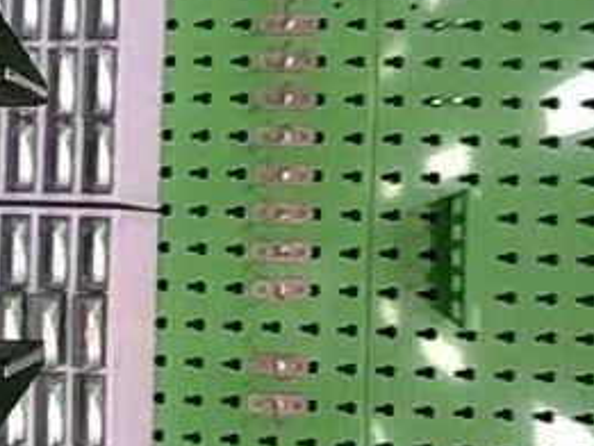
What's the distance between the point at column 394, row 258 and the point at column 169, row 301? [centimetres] Approximately 30.1 centimeters
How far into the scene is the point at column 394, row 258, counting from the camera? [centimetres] Approximately 65.7 centimeters
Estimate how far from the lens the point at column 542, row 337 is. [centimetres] Approximately 65.2 centimeters
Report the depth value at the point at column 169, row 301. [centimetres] Approximately 63.8 centimeters
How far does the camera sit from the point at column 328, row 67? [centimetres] Approximately 64.6 centimeters
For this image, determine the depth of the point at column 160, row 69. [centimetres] Approximately 62.9 centimeters
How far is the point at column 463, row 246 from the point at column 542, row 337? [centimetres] Approximately 18.2 centimeters
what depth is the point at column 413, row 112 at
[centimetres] Approximately 64.6 centimeters
